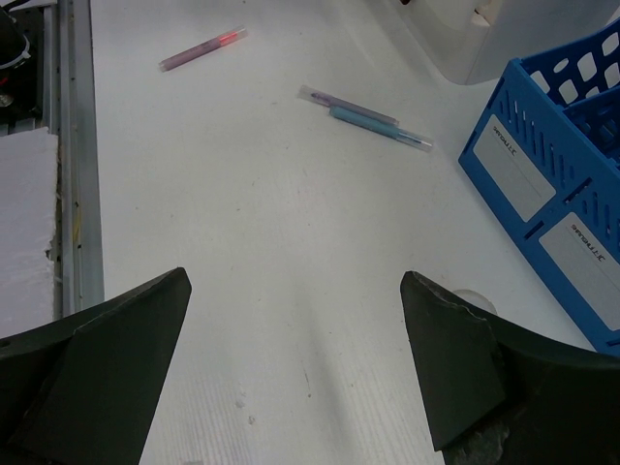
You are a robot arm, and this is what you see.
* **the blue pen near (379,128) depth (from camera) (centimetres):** 41.0
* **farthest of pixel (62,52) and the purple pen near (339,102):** pixel (62,52)
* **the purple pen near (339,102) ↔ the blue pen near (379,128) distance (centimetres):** 5.6
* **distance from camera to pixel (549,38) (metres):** 0.418
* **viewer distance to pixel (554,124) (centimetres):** 26.8
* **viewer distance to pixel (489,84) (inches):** 17.6
